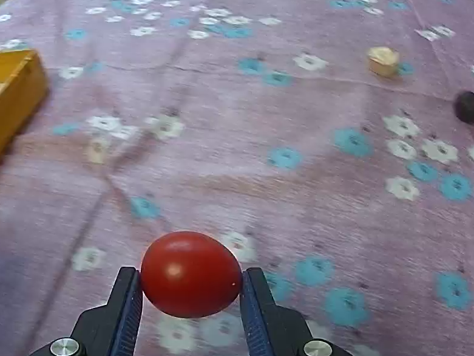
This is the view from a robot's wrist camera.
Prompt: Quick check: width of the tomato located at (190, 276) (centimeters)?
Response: Approximately 3.1 centimeters.

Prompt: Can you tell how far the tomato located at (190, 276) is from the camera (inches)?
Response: Roughly 4.2 inches from the viewpoint.

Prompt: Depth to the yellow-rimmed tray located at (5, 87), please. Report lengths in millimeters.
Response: It's about 271 millimeters away.

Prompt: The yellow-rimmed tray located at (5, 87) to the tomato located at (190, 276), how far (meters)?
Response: About 0.244 meters apart.

